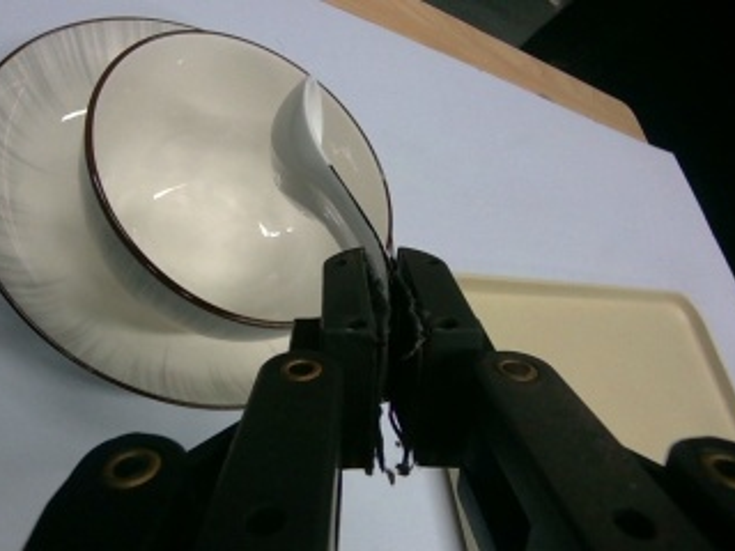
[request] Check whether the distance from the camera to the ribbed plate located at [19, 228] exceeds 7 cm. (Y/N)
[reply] Y
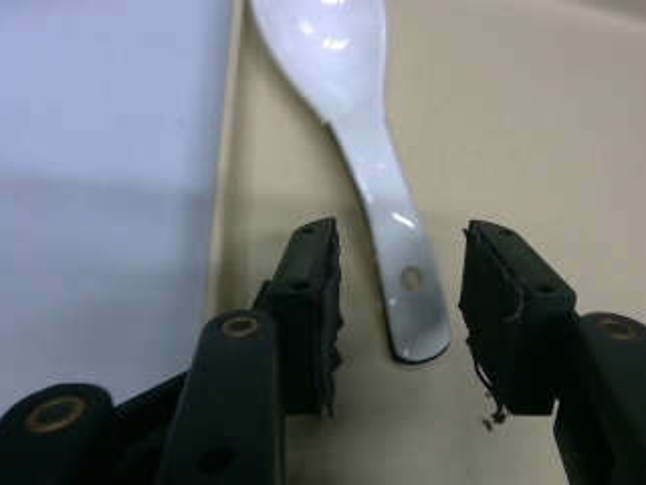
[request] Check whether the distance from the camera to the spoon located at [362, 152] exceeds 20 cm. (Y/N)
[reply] N
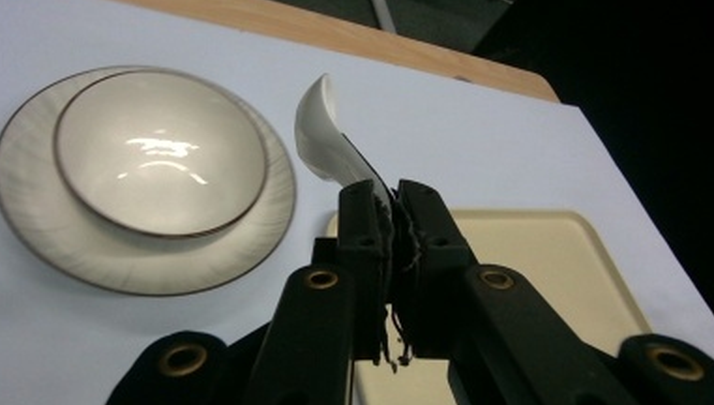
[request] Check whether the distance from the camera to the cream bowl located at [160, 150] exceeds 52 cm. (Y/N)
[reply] N
